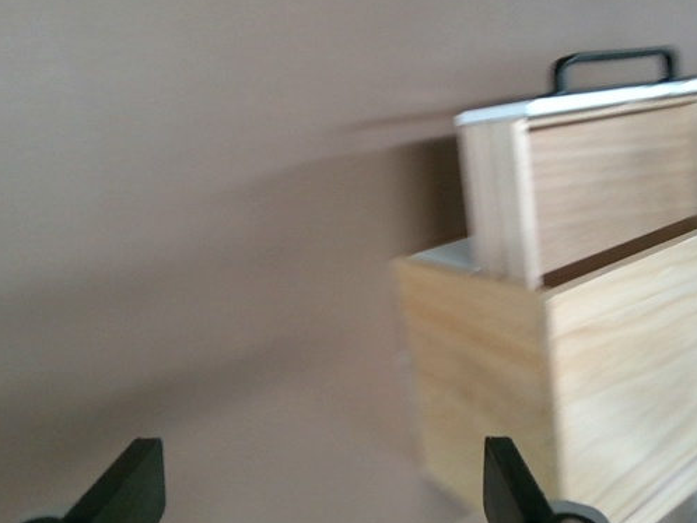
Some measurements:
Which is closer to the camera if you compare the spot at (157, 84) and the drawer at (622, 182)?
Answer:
the spot at (157, 84)
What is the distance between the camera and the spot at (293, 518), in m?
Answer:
0.550 m
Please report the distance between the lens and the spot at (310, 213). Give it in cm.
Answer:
50.5 cm
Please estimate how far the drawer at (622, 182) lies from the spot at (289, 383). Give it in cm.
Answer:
40.7 cm
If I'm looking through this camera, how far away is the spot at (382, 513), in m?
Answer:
0.608 m
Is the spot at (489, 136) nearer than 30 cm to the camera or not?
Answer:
no
